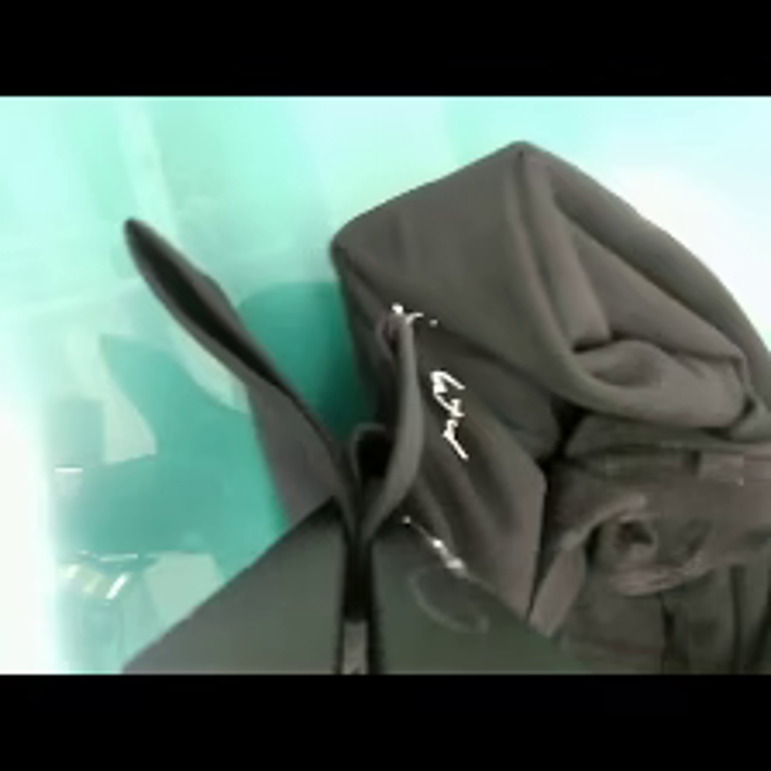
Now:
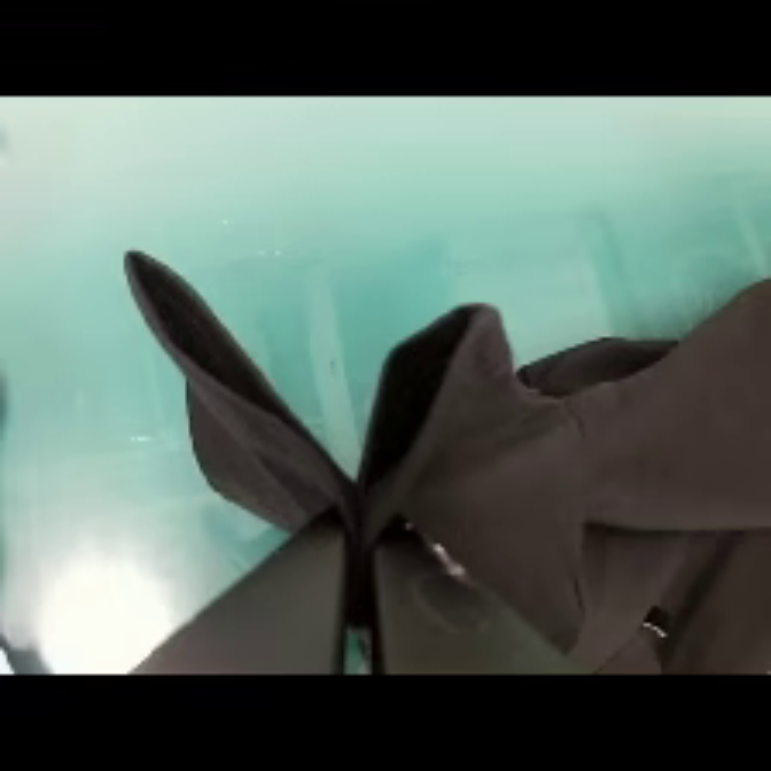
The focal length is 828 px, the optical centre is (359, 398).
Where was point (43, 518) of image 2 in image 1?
out of view
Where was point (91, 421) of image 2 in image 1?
out of view
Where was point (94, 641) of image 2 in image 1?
out of view
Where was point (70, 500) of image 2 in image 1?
out of view
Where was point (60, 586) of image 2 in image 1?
out of view
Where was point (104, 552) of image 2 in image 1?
out of view
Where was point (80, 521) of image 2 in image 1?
out of view
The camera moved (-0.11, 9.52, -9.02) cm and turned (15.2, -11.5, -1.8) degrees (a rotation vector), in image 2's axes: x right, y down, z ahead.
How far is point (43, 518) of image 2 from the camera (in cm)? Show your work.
Match in image 1: out of view, so can't triangulate
Depth by eye ≈ 39.2 cm
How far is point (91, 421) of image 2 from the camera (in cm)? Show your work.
Match in image 1: out of view, so can't triangulate
Depth by eye ≈ 41.2 cm
